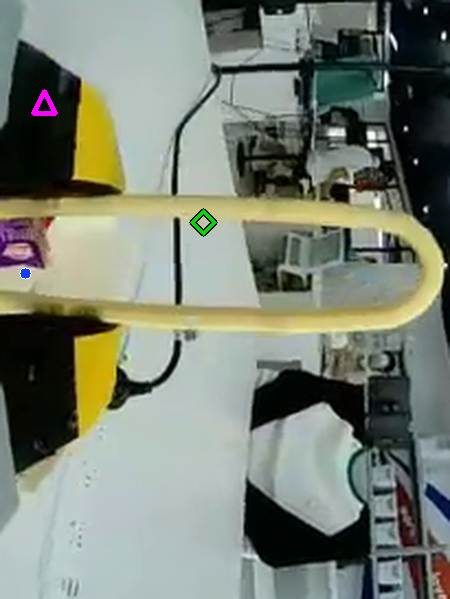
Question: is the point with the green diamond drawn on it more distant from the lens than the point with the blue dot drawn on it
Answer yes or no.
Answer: yes

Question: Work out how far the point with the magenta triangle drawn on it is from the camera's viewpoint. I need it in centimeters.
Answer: 7.4 cm

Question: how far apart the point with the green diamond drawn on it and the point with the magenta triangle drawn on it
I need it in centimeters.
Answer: 59.4 cm

